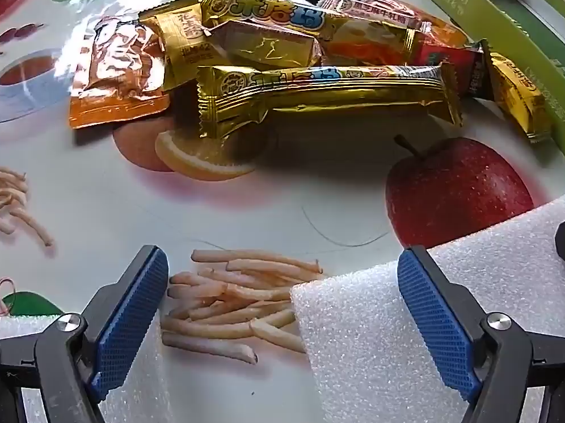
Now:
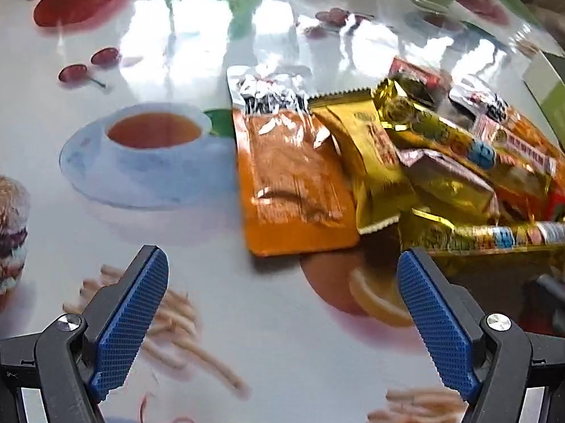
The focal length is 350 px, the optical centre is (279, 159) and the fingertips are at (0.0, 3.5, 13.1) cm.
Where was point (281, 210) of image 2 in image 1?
[99, 94]
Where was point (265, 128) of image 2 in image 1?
[104, 44]
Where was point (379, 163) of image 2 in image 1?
[181, 36]
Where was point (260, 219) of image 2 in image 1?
[81, 104]
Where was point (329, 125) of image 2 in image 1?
[150, 25]
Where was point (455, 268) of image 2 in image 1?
[267, 110]
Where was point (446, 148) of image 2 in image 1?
[266, 19]
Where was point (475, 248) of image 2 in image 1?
[282, 84]
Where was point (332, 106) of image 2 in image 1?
[158, 14]
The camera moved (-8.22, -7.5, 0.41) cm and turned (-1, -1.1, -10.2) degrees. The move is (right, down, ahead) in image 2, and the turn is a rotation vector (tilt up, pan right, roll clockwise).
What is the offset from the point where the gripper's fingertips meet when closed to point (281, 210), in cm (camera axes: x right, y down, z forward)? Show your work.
Same point in image 1: (99, 94)
Lens distortion: too large to triangulate
Estimated depth ≈ 15.8 cm
Right of the camera = (x − centre x) × depth / focal length = (281 − 279) × 15.8 / 350 = 0.1 cm
Down from the camera = (y − centre y) × depth / focal length = (210 − 159) × 15.8 / 350 = 2.3 cm
Offset = (right, down, depth) − fingertips = (0.1, 2.3, 15.8) − (0.0, 3.5, 13.1) = (0.1, -1.2, 2.7) cm
Between the fingers? no
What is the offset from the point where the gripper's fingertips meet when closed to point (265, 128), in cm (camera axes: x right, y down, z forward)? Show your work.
Same point in image 1: (104, 44)
Lens distortion: too large to triangulate
Estimated depth ≈ 18.3 cm
Right of the camera = (x − centre x) × depth / focal length = (265 − 279) × 18.3 / 350 = -0.7 cm
Down from the camera = (y − centre y) × depth / focal length = (128 − 159) × 18.3 / 350 = -1.6 cm
Offset = (right, down, depth) − fingertips = (-0.7, -1.6, 18.3) − (0.0, 3.5, 13.1) = (-0.7, -5.1, 5.2) cm
Between the fingers? no
